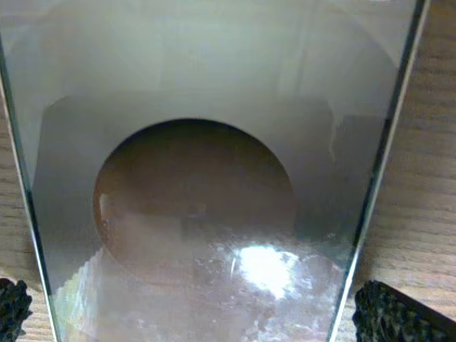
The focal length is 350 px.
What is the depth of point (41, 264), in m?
0.095
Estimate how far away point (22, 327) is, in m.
0.109
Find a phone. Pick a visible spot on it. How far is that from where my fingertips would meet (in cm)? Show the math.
Where the fingertips would meet: pixel (188, 300), depth ≈ 9.5 cm
Phone: pixel (204, 92), depth ≈ 7.2 cm
Forward = object depth - fingertip depth = 7.2 - 9.5 = -2.3 cm
Right of the fingertips ≈ 0.4 cm
Down from the fingertips ≈ -5.1 cm
Straight-line distance = sqrt(forward^2 + right^2 + down^2) = sqrt((-2.3)^2 + 0.4^2 + (-5.1)^2) = 5.6 cm
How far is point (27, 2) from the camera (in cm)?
6.6
